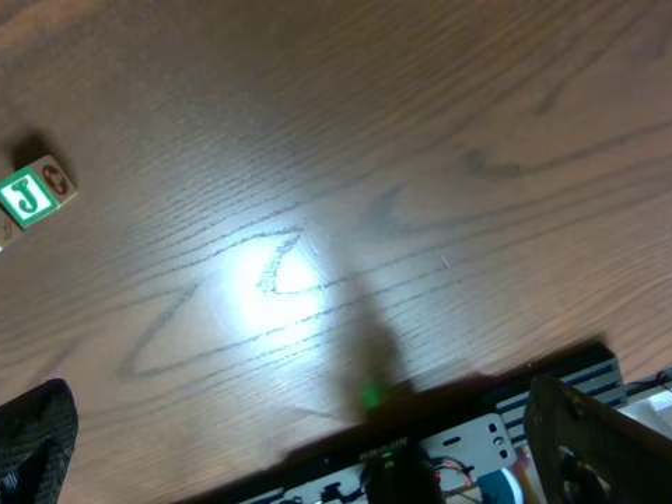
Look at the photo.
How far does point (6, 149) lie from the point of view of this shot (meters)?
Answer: 0.270 meters
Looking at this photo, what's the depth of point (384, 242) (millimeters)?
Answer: 335 millimeters
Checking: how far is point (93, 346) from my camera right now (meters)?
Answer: 0.340 meters
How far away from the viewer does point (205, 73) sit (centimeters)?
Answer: 26.9 centimeters
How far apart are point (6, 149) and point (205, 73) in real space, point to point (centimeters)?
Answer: 13.9 centimeters
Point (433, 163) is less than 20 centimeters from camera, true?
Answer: No
